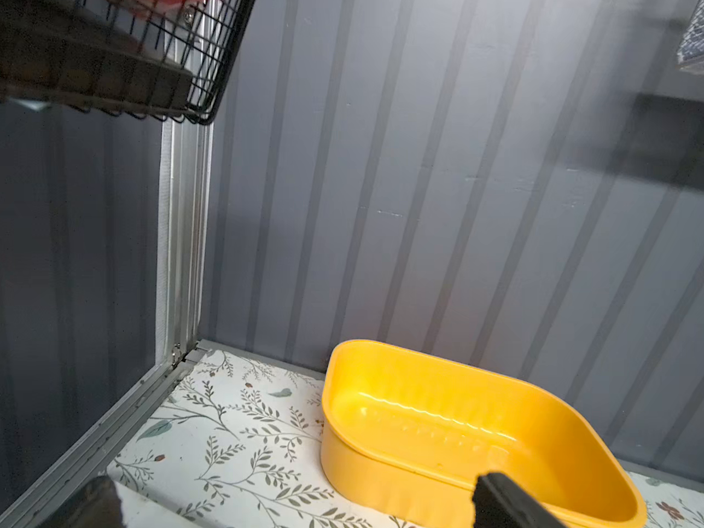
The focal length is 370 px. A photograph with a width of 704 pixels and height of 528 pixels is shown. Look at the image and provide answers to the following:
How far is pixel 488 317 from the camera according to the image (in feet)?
1.516

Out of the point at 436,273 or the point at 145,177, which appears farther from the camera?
the point at 436,273

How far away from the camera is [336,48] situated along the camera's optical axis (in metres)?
0.393

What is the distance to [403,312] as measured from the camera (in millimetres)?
469

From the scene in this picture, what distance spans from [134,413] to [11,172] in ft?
0.831

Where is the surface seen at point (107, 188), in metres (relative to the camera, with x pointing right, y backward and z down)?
(-0.231, -0.319, -0.067)

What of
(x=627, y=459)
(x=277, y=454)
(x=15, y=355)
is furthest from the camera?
(x=627, y=459)

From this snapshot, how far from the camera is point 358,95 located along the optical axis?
40.3 cm

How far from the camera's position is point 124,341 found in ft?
1.247

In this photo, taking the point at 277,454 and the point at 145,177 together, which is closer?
the point at 277,454

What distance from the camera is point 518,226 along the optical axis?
16.91 inches

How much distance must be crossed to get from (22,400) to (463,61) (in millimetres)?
487

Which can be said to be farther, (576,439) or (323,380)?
(323,380)

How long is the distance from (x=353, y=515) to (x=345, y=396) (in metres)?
0.132

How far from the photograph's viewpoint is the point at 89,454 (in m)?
0.311

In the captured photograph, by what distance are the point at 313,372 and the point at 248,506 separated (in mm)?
197

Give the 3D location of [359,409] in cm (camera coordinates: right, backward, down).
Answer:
(0.5, -41.4, 15.4)

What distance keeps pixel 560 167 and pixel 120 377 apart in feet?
1.687

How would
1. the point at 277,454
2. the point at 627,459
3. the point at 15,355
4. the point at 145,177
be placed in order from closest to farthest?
the point at 15,355 → the point at 277,454 → the point at 145,177 → the point at 627,459

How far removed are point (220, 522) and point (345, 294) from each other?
0.272m

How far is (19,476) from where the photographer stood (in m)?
0.259

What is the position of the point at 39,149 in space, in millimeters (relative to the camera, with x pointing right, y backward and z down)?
(-231, -243, -80)

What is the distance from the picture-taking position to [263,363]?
446 millimetres
